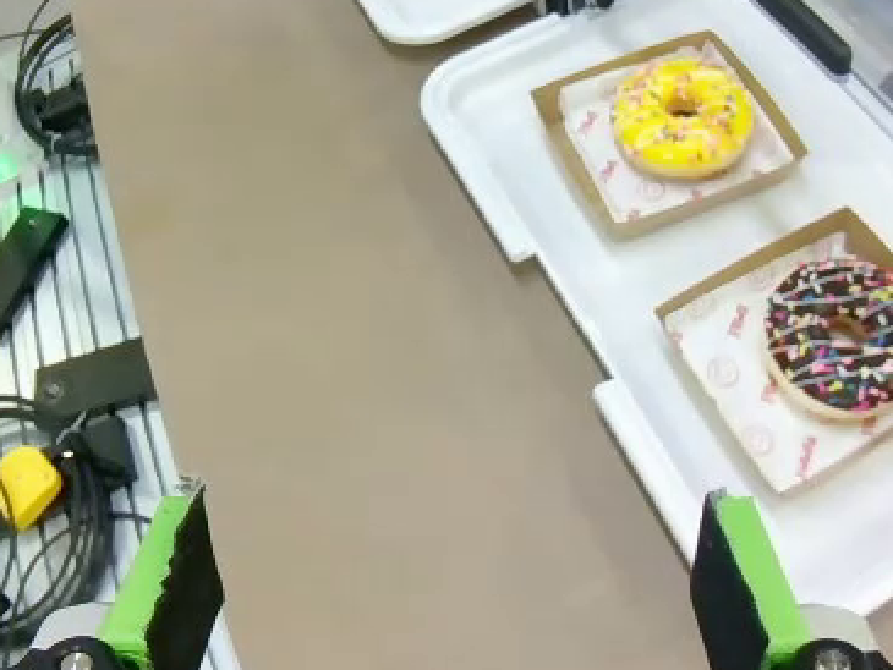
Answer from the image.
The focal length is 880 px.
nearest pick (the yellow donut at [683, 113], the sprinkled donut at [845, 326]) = sprinkled donut
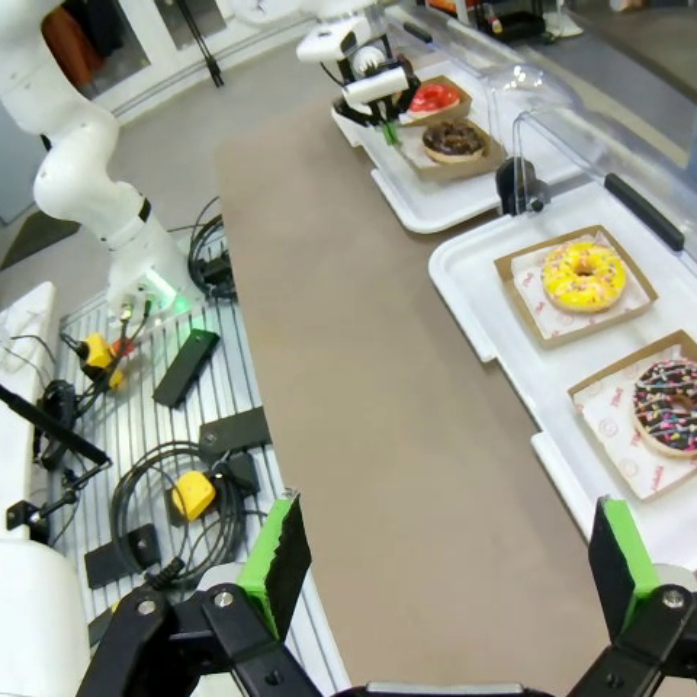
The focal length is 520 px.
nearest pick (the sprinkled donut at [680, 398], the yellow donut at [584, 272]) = sprinkled donut
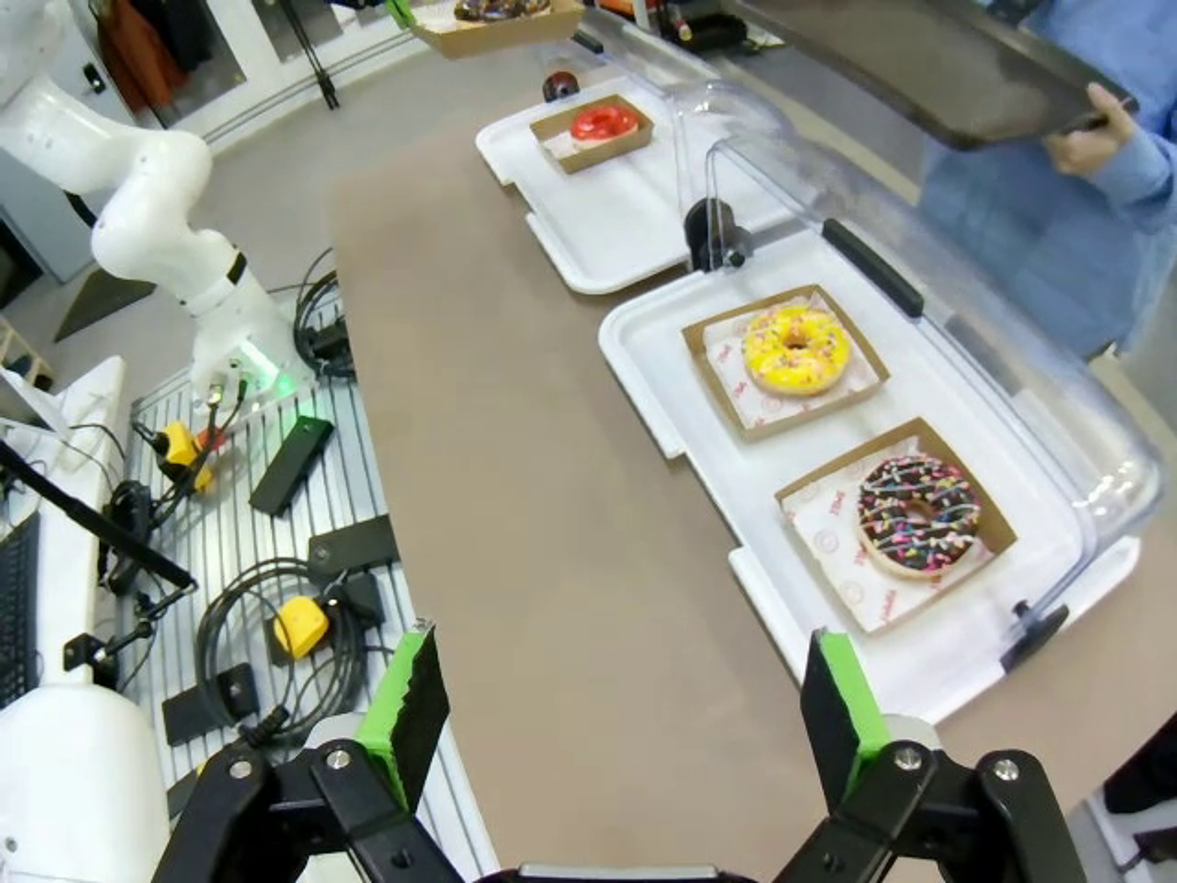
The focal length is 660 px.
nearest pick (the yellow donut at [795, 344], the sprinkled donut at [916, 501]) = sprinkled donut
